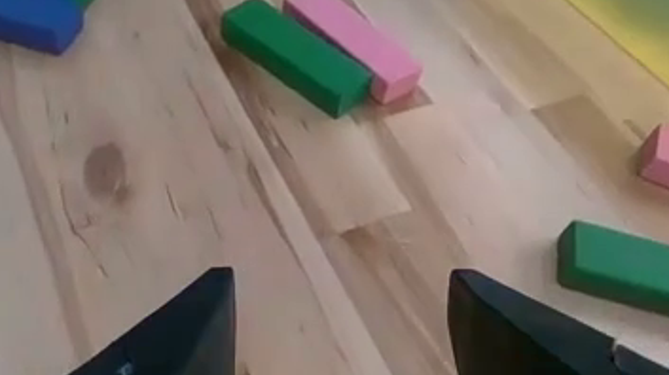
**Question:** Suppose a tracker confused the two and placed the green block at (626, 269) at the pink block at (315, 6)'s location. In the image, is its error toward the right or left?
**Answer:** left

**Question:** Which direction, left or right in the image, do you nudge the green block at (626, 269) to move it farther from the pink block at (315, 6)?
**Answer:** right

